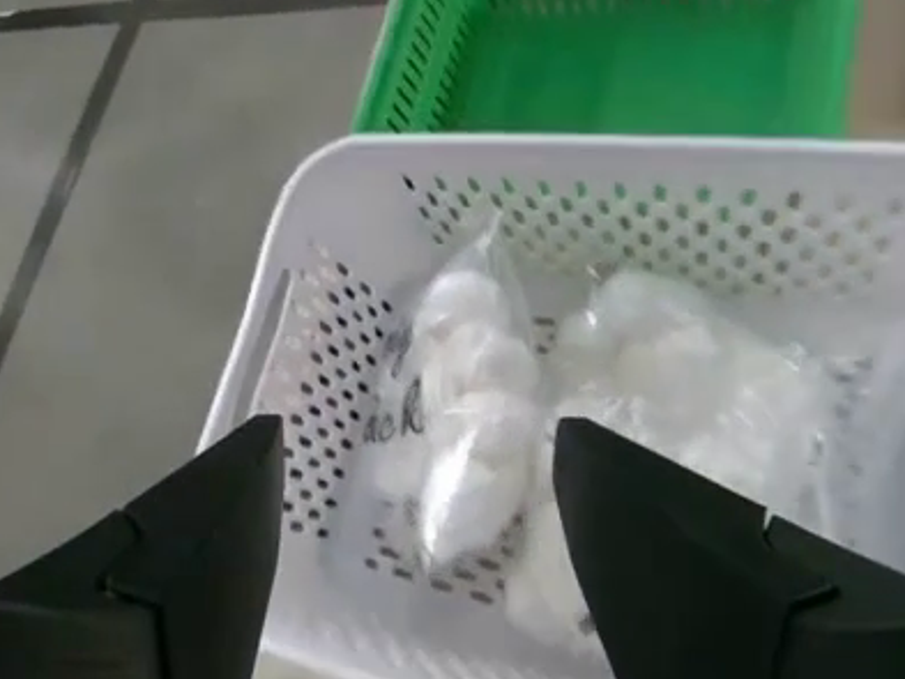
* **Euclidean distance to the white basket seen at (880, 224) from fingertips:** 0.154 m
